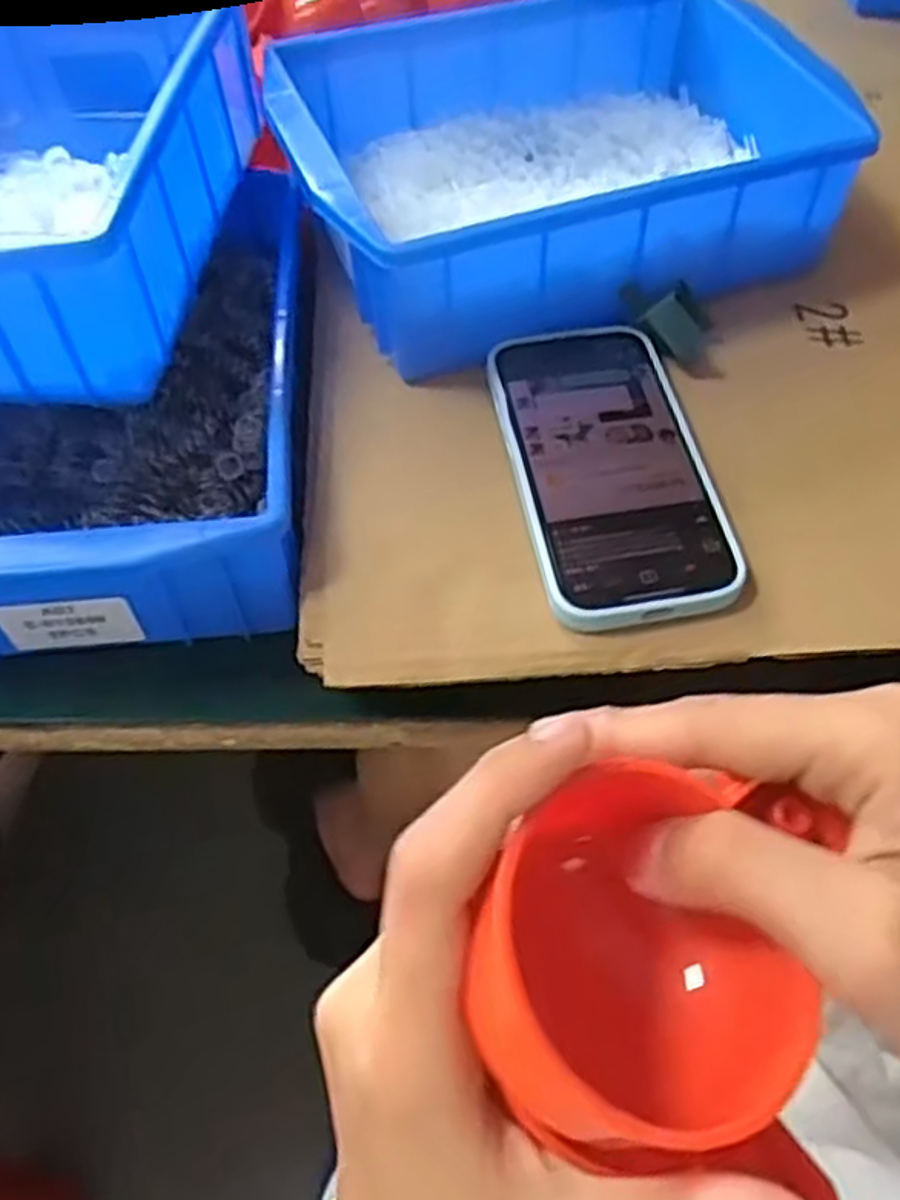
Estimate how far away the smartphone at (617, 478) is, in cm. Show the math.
Edges: (577, 330), (658, 622)
True size across the view ≈ 12.4 cm
Size in the image = √((658 - 577)² + (622 - 330)²) = 303 px
Focal length ≈ 970 px
Distance = focal length × true size / size in the image = 970 × 12.4 / 303 = 39.7 cm
